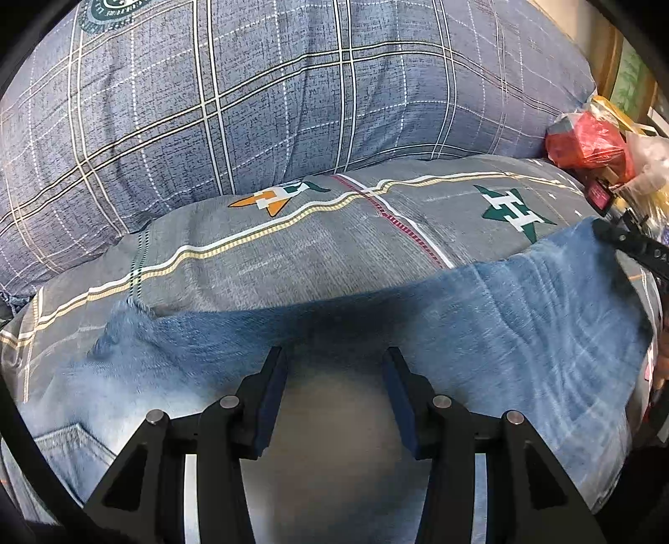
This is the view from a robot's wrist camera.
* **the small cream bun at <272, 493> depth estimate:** Small cream bun not found
